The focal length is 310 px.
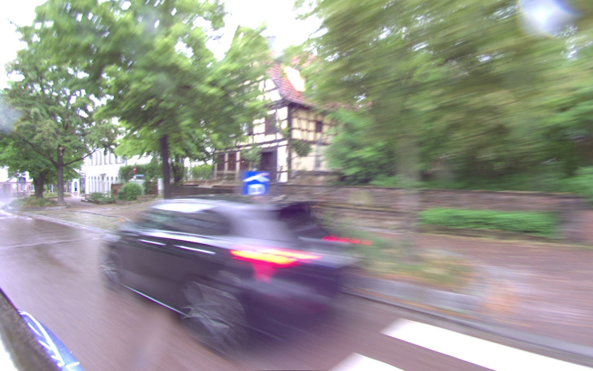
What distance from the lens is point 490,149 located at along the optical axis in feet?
31.1

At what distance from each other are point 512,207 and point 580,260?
2.55m

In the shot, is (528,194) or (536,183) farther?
(536,183)

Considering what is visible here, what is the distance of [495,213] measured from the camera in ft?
25.4

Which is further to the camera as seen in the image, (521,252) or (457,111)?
(521,252)

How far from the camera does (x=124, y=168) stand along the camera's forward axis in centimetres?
2984

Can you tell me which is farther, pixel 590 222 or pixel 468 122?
pixel 590 222

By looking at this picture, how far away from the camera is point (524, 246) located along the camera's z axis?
6.83 metres

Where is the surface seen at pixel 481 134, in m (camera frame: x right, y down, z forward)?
(4.72, -1.21, 7.66)

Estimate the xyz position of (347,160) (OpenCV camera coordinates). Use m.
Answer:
(2.07, -0.87, 11.52)

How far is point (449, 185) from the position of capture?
918 centimetres

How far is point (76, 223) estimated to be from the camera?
50.3 ft

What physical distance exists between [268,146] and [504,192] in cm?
1416

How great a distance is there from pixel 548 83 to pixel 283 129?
15.7m

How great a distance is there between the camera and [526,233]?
23.7 ft

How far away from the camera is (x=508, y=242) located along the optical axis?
7.12m

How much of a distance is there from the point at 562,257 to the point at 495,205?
8.52 ft

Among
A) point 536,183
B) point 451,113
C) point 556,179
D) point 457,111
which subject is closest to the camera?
point 451,113

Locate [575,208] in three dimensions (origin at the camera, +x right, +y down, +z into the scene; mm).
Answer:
(5981, 502, 6507)

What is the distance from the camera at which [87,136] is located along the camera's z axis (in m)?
24.5

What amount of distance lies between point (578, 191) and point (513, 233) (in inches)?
74.3

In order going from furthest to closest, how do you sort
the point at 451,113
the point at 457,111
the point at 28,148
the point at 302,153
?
the point at 28,148 > the point at 302,153 > the point at 457,111 > the point at 451,113

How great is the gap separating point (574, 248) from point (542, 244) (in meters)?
0.51
